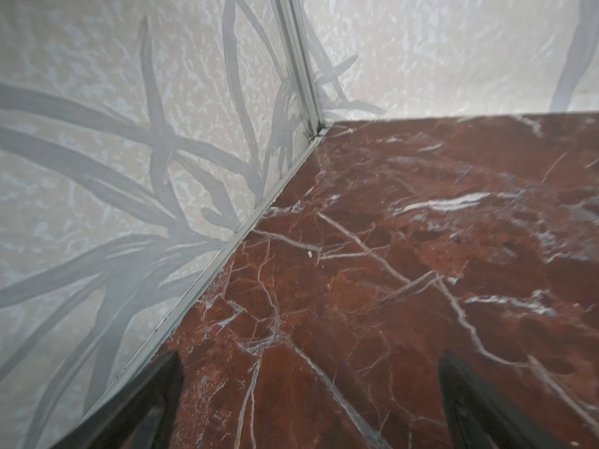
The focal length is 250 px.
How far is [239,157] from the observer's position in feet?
1.35

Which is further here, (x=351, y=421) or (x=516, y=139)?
(x=516, y=139)

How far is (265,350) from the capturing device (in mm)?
221

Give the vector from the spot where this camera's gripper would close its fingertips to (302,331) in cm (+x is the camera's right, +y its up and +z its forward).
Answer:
(-0.1, -3.7, 12.7)

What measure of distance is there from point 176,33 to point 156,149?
132mm

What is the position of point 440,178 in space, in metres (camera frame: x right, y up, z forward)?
(0.172, 0.052, 0.297)

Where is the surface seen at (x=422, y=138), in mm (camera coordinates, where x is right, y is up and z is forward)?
(183, 120, 364)

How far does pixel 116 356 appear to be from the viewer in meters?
0.31

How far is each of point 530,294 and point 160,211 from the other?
1.256ft

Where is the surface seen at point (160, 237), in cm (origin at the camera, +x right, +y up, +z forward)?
(-17.4, -1.5, 32.9)

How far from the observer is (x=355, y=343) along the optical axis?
7.89 inches

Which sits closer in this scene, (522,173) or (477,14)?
(522,173)

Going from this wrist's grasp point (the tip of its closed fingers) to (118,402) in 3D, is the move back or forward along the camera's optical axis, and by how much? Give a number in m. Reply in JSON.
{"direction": "back", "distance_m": 0.022}

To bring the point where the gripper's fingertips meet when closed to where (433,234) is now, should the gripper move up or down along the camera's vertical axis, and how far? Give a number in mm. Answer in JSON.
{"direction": "up", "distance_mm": 42}

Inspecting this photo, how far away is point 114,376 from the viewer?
0.31 meters

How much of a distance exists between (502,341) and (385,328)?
0.262ft

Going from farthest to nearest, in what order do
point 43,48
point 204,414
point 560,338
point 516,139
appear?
point 516,139 > point 43,48 > point 204,414 > point 560,338

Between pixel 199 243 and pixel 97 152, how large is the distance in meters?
0.15

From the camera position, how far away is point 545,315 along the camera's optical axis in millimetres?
171

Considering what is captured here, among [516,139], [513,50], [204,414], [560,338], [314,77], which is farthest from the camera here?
[314,77]

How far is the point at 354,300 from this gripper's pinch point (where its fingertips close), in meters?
0.14

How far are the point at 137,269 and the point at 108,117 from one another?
0.16 m

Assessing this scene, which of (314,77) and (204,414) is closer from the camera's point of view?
(204,414)

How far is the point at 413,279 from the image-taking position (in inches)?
8.71

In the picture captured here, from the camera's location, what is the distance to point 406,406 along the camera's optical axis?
0.16 m

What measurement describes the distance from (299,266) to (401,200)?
0.14 metres

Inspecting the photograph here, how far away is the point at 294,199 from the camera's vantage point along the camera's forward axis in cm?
35.7
